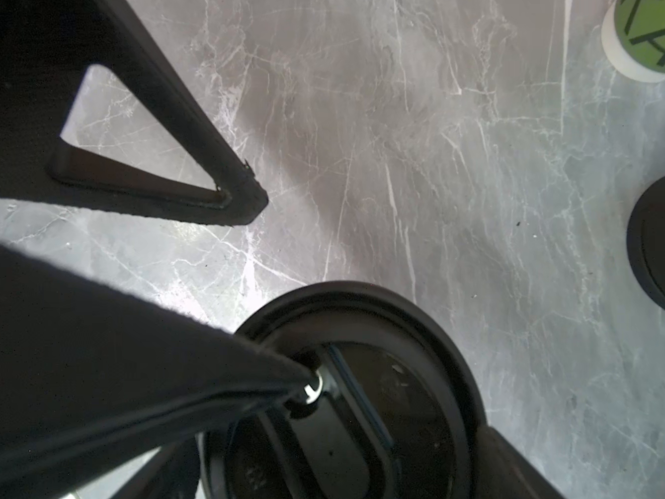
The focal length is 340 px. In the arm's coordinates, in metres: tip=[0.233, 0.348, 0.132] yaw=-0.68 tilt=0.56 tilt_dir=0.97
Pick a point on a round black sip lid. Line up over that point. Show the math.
Round black sip lid: at (338, 477)
Spot straight below the gripper: (332, 444)
Offset right in the picture ≈ 0.002 m
Offset up in the picture ≈ -0.007 m
Picture right, in the arm's axes = (cos(yaw), sin(yaw)) = (cos(-0.68), sin(-0.68)) = (0.778, -0.629)
Picture up, in the arm's axes = (-sin(yaw), cos(yaw)) = (0.629, 0.778)
Move = offset right × picture right + offset up × picture up = 0.002 × (0.778, -0.629) + (-0.007) × (0.629, 0.778) = (-0.003, -0.007) m
New position = tip + move = (0.233, 0.348) + (-0.003, -0.007) = (0.230, 0.341) m
Length of the move = √((-0.003)² + (-0.007)²) = 0.008 m
Lined up to begin with (within 0.02 m)? 0.008 < 0.02, so yes
